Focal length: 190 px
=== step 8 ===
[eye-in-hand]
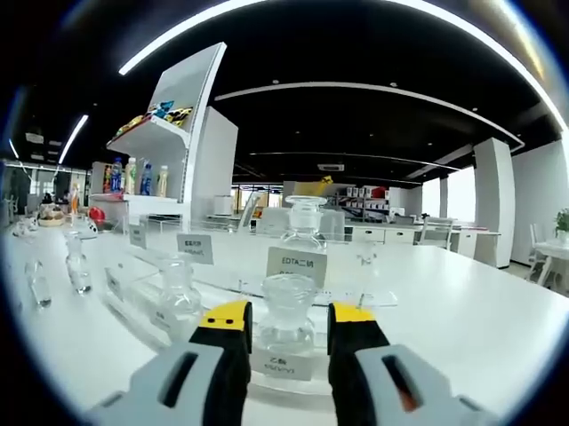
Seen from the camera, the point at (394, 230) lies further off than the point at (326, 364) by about 1.89m.
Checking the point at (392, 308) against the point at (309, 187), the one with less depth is the point at (392, 308).
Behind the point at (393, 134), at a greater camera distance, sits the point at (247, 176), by 2.34m.
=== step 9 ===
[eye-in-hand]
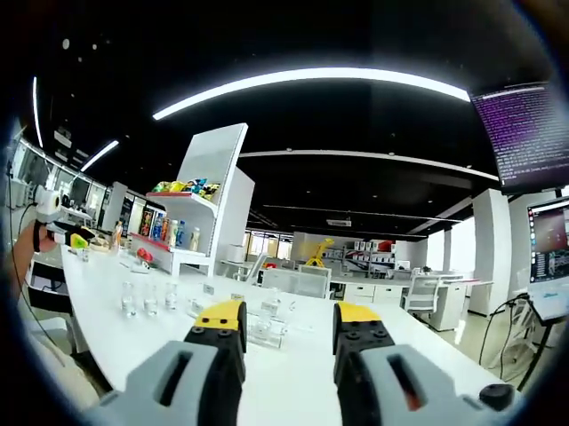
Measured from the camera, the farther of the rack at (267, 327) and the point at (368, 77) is the point at (368, 77).
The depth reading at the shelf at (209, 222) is 1.32m.
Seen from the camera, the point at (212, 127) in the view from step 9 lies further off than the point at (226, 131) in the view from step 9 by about 1.20m.
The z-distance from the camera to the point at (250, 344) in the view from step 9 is 0.40m.
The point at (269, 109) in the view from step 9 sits 2.37m from the camera.
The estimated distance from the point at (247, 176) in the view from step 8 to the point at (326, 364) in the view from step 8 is 5.89m.
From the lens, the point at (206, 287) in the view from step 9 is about 0.56m away.
